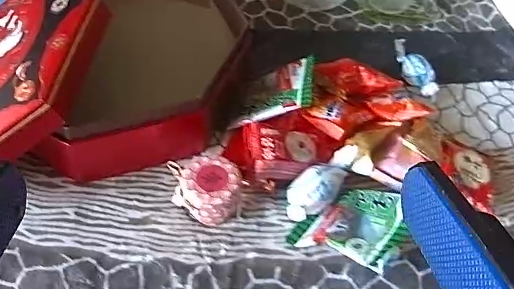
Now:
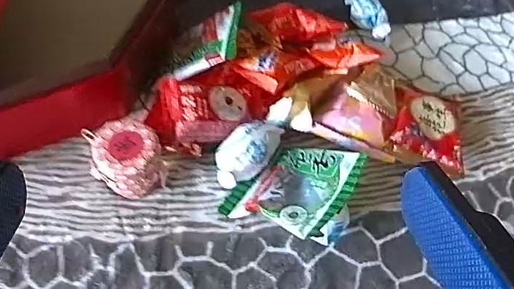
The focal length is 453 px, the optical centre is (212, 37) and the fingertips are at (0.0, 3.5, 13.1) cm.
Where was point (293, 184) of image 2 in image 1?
[355, 220]
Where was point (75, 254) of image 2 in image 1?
[155, 272]
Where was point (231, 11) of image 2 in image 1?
[303, 63]
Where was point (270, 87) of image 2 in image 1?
[336, 134]
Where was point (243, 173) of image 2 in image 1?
[311, 208]
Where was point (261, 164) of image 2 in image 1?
[327, 201]
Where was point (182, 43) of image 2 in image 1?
[256, 89]
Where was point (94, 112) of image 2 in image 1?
[175, 145]
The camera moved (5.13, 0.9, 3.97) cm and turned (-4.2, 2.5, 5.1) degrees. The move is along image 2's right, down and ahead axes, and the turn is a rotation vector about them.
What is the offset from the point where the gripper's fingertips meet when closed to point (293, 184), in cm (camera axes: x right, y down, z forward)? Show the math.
Same point in image 1: (355, 220)
Lens distortion: too large to triangulate
Depth ≈ 28.4 cm
Right of the camera ≈ 5.4 cm
Down from the camera ≈ 9.7 cm
Offset = (right, down, depth) - fingertips = (5.4, 9.7, 28.4) - (0.0, 3.5, 13.1) = (5.4, 6.2, 15.3) cm
Would the fingertips close on that exact spot? no
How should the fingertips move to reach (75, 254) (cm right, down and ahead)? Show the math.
Same point in image 1: (155, 272)
Lens distortion: too large to triangulate
Depth ≈ 27.0 cm
Right of the camera ≈ -9.2 cm
Down from the camera ≈ 14.7 cm
Offset = (right, down, depth) - fingertips = (-9.2, 14.7, 27.0) - (0.0, 3.5, 13.1) = (-9.2, 11.2, 13.9) cm
Would the fingertips close on that exact spot? no
